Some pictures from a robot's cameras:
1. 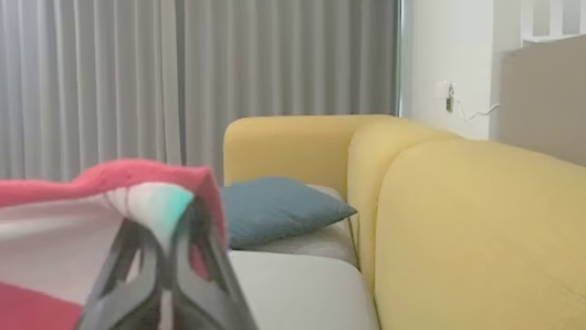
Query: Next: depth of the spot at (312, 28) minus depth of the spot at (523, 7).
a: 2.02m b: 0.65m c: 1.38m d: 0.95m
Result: a
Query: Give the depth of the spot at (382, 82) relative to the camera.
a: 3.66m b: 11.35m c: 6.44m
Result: a
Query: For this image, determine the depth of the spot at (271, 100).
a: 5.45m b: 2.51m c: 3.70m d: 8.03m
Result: c
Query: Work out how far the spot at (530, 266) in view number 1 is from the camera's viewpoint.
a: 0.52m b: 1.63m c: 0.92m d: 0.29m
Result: a
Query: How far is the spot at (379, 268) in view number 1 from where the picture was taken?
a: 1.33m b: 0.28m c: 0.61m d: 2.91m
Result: a
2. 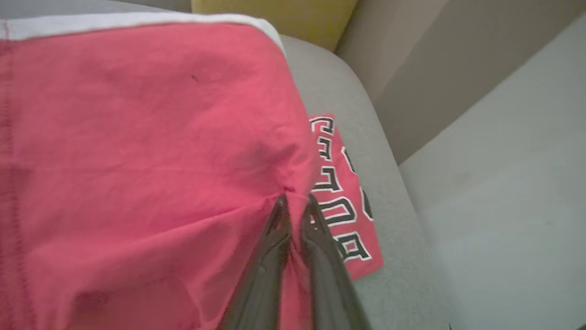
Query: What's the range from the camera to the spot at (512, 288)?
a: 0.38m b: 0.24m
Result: a
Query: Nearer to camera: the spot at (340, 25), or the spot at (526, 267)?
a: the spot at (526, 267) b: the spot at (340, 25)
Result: a
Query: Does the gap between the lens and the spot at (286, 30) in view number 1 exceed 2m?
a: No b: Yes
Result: b
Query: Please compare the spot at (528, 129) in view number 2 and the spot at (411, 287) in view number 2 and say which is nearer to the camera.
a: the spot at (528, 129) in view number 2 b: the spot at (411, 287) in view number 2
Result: b
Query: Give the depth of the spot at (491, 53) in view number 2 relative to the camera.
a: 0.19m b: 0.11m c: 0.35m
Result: c
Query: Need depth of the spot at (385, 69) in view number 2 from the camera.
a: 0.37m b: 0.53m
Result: a
